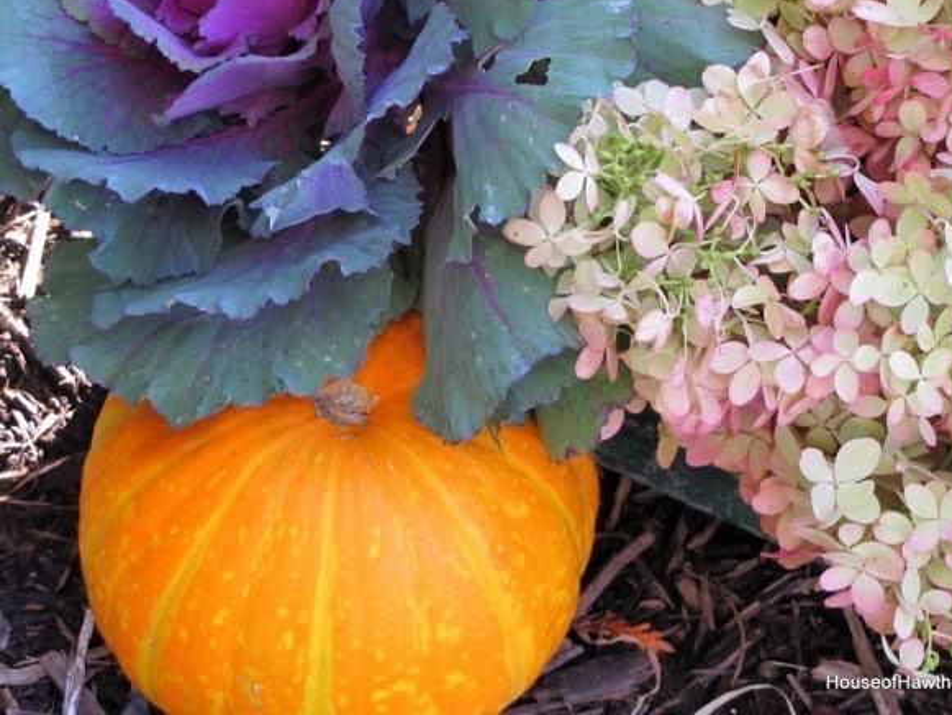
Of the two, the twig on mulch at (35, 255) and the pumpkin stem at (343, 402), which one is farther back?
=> The twig on mulch
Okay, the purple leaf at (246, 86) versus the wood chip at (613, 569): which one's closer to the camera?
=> The purple leaf
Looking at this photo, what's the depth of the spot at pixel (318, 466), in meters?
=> 0.738 metres
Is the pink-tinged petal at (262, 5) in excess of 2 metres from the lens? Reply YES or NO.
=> NO
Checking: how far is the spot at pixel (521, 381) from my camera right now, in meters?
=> 0.713 metres
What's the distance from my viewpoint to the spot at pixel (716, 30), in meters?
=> 0.726 metres
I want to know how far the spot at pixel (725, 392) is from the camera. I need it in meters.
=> 0.689 metres
